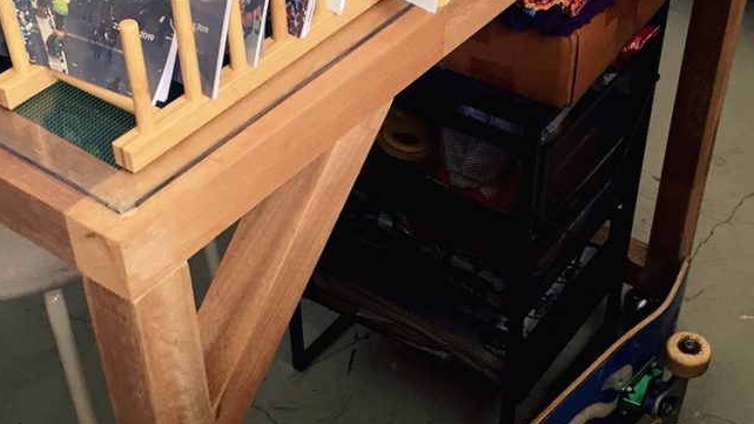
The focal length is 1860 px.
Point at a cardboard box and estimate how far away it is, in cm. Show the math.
Location: (557, 53)
Opposite edges: (451, 69), (667, 0)
Size in the image = √((667 - 451)² + (69 - 0)²) = 227 px
True size ≈ 24.9 cm
Distance from the camera = focal length × true size / size in the image = 1860 × 24.9 / 227 = 204.0 cm
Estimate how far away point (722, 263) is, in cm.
279.5
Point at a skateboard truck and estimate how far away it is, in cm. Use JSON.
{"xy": [666, 395], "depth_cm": 238.1}
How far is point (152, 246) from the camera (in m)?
1.468
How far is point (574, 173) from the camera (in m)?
2.218
